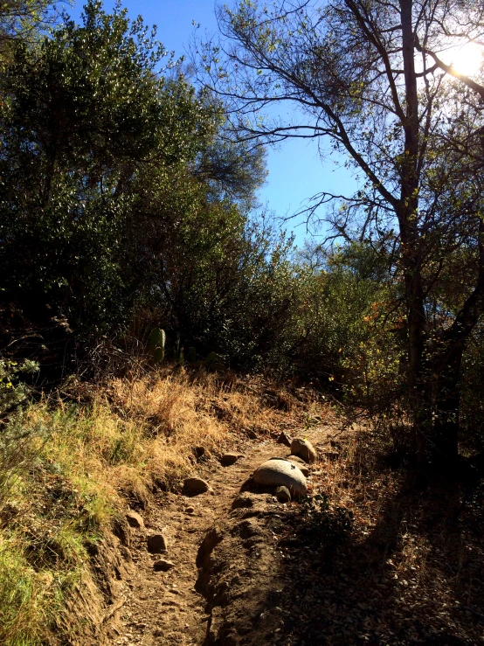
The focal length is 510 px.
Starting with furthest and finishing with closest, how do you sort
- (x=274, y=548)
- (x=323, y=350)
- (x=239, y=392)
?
1. (x=323, y=350)
2. (x=239, y=392)
3. (x=274, y=548)

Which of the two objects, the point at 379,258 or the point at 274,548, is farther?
the point at 379,258

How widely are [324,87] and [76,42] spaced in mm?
3495

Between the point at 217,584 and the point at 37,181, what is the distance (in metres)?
5.74

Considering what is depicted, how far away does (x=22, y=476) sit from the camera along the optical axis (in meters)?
3.88

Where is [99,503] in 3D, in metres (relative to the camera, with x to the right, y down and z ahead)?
(-1.18, 1.49, 4.21)

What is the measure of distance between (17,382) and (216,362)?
4767 mm

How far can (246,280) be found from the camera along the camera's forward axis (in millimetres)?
10938

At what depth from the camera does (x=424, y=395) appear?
512cm

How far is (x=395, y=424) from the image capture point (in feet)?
20.5

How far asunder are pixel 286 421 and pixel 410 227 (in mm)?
4820

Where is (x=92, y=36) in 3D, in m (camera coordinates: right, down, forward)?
(-2.11, -4.03, 7.16)

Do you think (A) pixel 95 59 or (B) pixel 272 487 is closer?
(B) pixel 272 487

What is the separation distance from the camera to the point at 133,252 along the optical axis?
9195mm

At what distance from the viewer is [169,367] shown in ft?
28.4

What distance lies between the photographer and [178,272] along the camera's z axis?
10023 millimetres

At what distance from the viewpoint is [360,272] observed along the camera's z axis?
572cm

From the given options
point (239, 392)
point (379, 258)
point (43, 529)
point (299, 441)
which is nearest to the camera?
point (43, 529)

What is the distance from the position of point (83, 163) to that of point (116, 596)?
229 inches

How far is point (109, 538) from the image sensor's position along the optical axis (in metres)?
4.16

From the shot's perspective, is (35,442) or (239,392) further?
(239,392)

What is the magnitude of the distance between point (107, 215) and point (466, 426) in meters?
5.39

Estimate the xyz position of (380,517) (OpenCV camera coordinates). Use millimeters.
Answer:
(1351, 1893, 4961)
